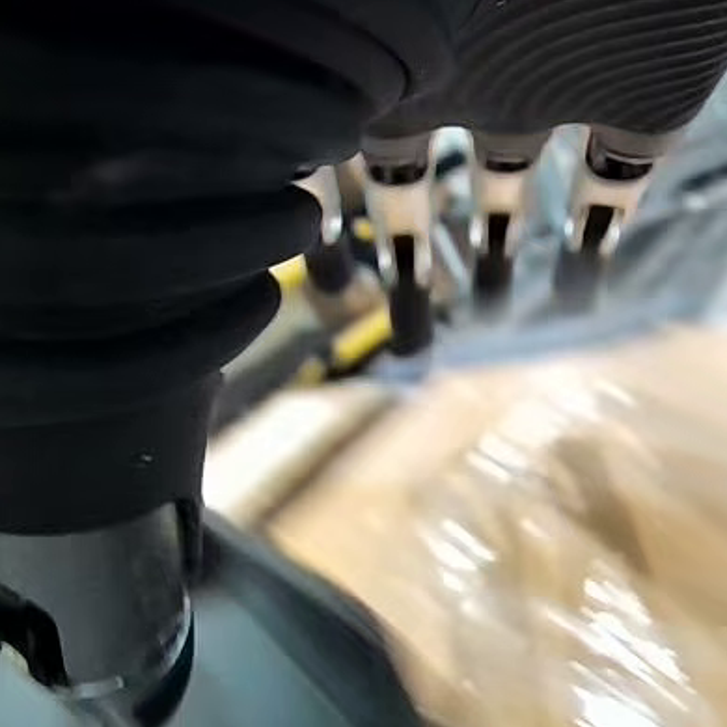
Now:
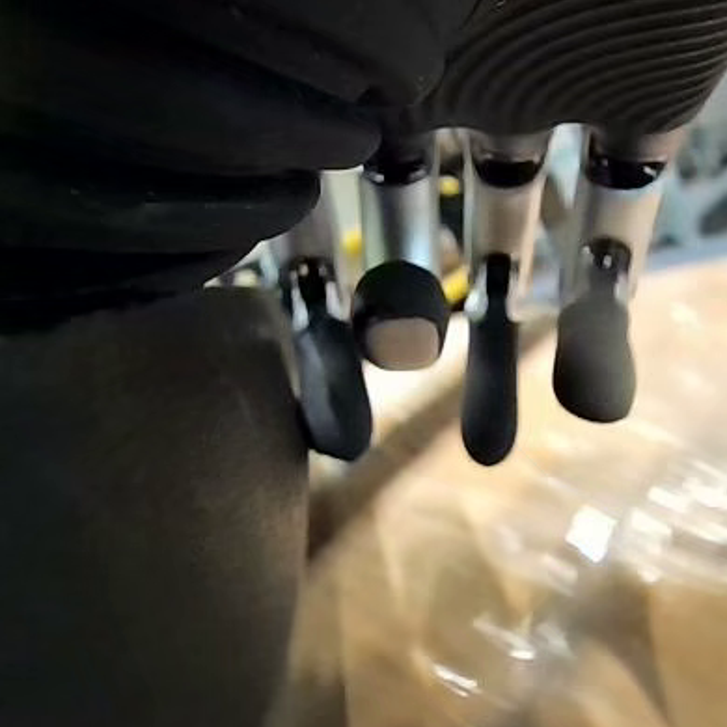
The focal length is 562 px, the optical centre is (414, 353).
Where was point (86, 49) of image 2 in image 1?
on the gripper
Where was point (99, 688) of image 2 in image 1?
on the gripper
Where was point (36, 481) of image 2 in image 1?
on the gripper
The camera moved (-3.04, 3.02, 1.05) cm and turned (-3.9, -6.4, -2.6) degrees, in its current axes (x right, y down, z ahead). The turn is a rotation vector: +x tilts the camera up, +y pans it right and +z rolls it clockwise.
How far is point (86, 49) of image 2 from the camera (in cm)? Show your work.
Same point in image 1: it moves with the camera, so can't triangulate
Depth ~ 4.4 cm
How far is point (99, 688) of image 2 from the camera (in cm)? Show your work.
Same point in image 1: it moves with the camera, so can't triangulate
Depth ~ 5.7 cm
